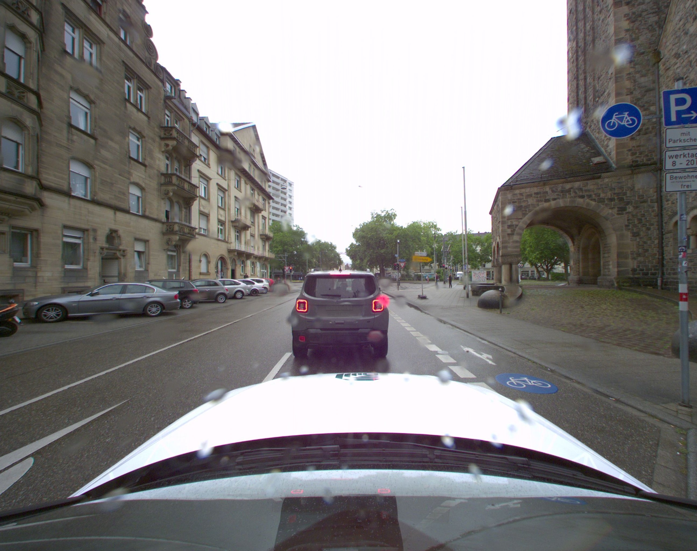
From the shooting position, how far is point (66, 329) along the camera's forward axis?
8.05m

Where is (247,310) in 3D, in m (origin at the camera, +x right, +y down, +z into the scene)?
(-5.20, 1.77, 12.78)

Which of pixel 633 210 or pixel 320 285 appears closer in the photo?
pixel 320 285

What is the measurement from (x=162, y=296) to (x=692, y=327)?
15427mm

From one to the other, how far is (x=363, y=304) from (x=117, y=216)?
62.5ft

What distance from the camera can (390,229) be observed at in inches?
2842

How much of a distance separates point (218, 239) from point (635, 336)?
1221 inches

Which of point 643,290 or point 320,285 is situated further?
point 643,290

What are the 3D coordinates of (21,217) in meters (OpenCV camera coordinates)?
(-14.42, -2.40, 11.32)

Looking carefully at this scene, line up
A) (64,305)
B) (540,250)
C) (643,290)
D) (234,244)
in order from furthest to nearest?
1. (540,250)
2. (234,244)
3. (643,290)
4. (64,305)

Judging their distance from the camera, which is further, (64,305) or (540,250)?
(540,250)

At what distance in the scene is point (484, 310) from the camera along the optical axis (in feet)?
34.9

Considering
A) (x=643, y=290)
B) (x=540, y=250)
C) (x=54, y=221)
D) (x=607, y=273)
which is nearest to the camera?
(x=643, y=290)

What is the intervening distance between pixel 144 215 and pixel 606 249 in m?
29.5

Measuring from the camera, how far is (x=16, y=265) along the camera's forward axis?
448 inches

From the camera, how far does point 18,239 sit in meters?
11.8

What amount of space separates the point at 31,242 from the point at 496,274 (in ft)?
93.2

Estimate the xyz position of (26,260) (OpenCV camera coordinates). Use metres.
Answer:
(-14.97, -0.61, 11.94)

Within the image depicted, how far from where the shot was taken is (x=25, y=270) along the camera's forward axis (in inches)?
451

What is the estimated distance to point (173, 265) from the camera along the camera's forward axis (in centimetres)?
2189

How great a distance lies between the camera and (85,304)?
31.2 feet

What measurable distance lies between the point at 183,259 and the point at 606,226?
1175 inches

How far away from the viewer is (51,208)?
41.1 ft
